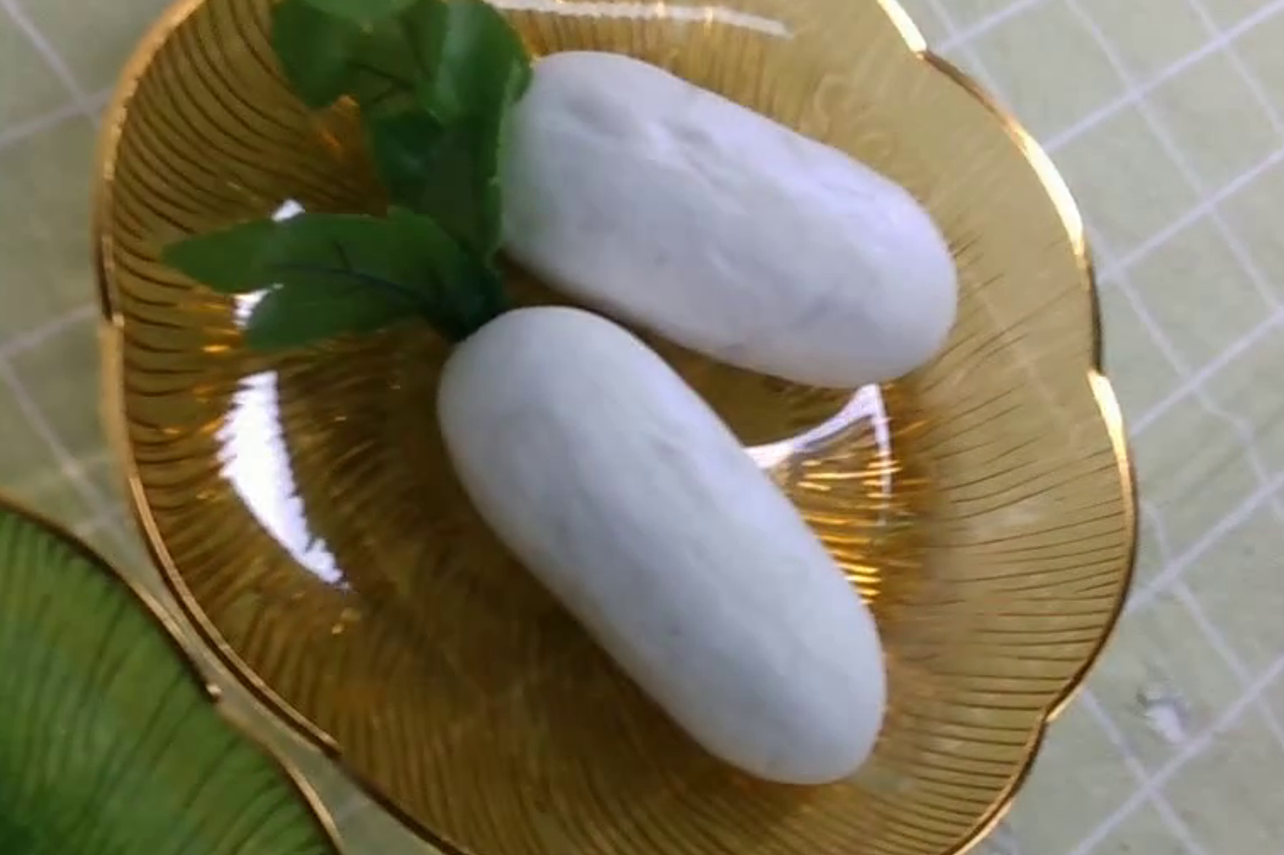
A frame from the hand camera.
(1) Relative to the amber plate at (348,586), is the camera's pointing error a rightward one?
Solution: Yes.
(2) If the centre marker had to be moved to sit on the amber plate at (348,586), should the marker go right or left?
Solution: Left.
